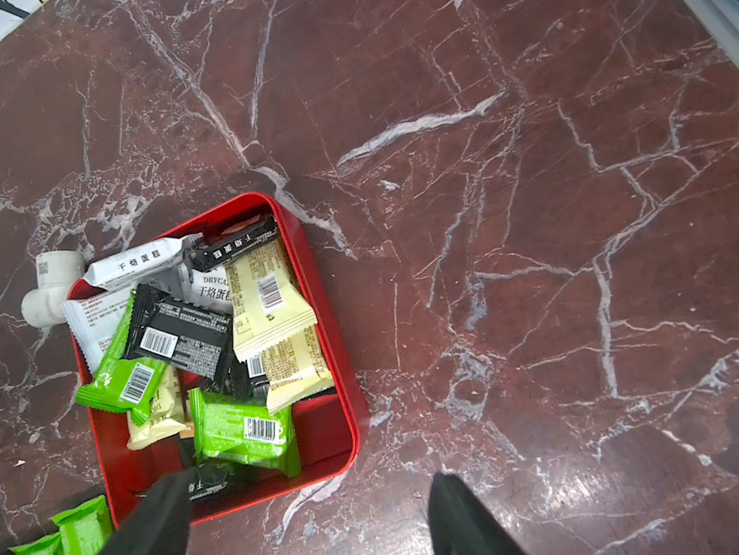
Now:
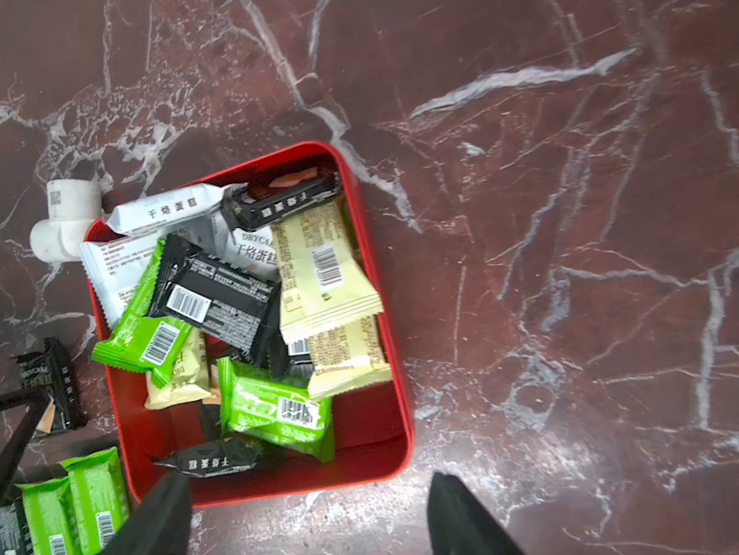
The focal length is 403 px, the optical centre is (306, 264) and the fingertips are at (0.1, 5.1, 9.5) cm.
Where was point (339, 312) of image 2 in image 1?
[282, 328]
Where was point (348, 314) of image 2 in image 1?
[289, 329]
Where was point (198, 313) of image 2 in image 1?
[167, 349]
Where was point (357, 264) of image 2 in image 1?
[294, 287]
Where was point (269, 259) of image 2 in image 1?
[227, 296]
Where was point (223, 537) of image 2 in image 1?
out of view
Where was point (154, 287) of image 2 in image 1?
[128, 331]
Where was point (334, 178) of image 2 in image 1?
[272, 220]
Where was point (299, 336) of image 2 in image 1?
[250, 354]
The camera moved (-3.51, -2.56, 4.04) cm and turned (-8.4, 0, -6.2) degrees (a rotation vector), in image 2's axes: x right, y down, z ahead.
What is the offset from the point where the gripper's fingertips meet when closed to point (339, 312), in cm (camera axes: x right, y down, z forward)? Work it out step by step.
Match in image 1: (282, 328)
Lens distortion: small
With the camera's turn undone = (282, 328) rotated by (8.4, 0, 6.2) degrees = (279, 266)
Disparity in x = 279 - 339 = -60 px
Pixels from centre = 279 - 306 = -27 px
Depth = (focal length * move right - pixels from centre * move ahead) / disparity = (403 * (-3.51) - (-27) * 4.04) / (-60) = (-1414.53 - (-109.08)) / (-60) = -1305.45 / (-60) = 21.8 cm
Right of the camera: about 1.8 cm
Down from the camera: about 2.4 cm
From the fingertips = (right, down, depth) - fingertips = (1.8, 2.4, 21.8) - (0.1, 5.1, 9.5) = (1.7, -2.7, 12.3) cm
Would closing now pinch that exact spot? no
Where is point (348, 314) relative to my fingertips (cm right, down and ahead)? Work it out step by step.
Match in image 1: (289, 329)
Lens distortion: small
With the camera's turn undone = (289, 329) rotated by (8.4, 0, 6.2) degrees = (286, 267)
Disparity in x = 286 - 348 = -62 px
Pixels from centre = 286 - 306 = -20 px
Depth = (focal length * move right - pixels from centre * move ahead) / disparity = (403 * (-3.51) - (-20) * 4.04) / (-62) = (-1414.53 - (-80.8)) / (-62) = -1333.73 / (-62) = 21.5 cm
Right of the camera: about 2.2 cm
Down from the camera: about 2.5 cm
From the fingertips = (right, down, depth) - fingertips = (2.2, 2.5, 21.5) - (0.1, 5.1, 9.5) = (2.1, -2.6, 12.0) cm
Would closing now pinch that exact spot? no
